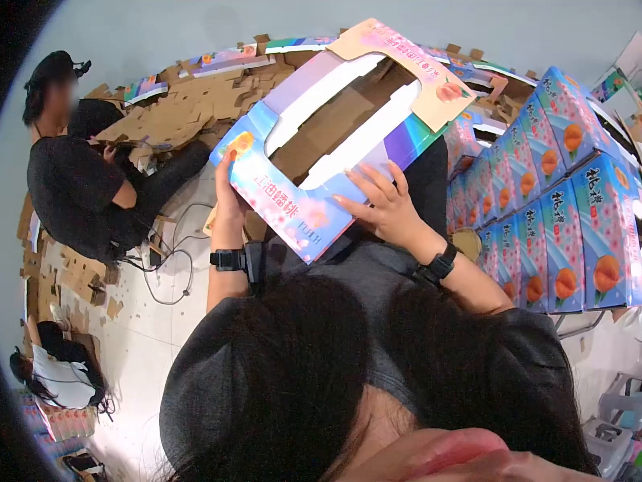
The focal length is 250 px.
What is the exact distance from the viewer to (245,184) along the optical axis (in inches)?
14.16

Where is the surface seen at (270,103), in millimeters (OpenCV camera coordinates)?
(-88, -219, 345)

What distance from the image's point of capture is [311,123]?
16.57 inches

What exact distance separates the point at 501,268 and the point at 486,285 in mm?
267

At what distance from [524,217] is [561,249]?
0.495 feet

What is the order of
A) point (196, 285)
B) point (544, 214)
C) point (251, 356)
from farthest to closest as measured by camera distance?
1. point (196, 285)
2. point (544, 214)
3. point (251, 356)

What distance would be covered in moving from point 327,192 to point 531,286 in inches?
17.91

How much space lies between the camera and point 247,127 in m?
0.350

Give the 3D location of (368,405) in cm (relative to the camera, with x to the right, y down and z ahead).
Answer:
(3.2, 12.7, 15.6)

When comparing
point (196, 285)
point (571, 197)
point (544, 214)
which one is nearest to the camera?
point (571, 197)

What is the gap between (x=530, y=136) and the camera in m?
0.376

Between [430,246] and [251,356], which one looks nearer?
[251,356]

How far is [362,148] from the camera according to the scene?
333 mm

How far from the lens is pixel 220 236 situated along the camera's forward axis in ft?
1.252

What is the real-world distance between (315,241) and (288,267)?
0.104 metres

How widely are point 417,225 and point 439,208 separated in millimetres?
120

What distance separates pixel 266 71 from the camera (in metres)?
1.196

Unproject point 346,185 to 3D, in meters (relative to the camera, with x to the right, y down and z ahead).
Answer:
(0.034, -0.077, 0.335)

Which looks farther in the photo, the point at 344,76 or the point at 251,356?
the point at 344,76

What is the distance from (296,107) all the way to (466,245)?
435 millimetres

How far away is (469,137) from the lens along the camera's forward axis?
72.7cm

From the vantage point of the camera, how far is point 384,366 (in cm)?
18.4

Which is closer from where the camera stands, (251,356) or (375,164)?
(251,356)
